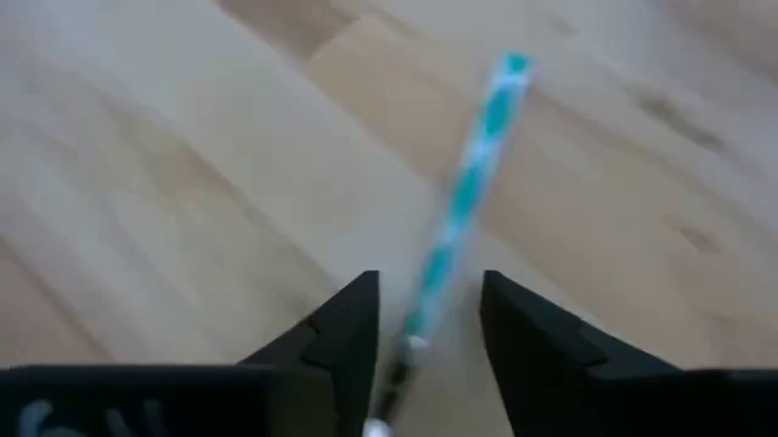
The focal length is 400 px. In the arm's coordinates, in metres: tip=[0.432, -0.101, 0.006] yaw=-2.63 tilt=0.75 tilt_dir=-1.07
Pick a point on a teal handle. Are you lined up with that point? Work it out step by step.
Teal handle: pixel (478, 170)
Where the gripper would land if lowered straight down: (432, 289)
Gap right in the image ≈ 0.016 m
Gap up in the image ≈ 0.039 m
Image right, in the arm's axes = (cos(yaw), sin(yaw)) = (cos(-2.63), sin(-2.63)) = (-0.872, -0.490)
Image up, in the arm's axes = (-sin(yaw), cos(yaw)) = (0.490, -0.872)
Move = gap right × image right + gap up × image up = 0.016 × (-0.872, -0.490) + 0.039 × (0.490, -0.872) = (0.005, -0.042) m
Goal = tip + move = (0.432, -0.101) + (0.005, -0.042) = (0.437, -0.143) m
Distance to move = √(0.005² + (-0.042)²) = 0.042 m
Lined up (within 0.02 m)? 0.042 ≥ 0.02, so no
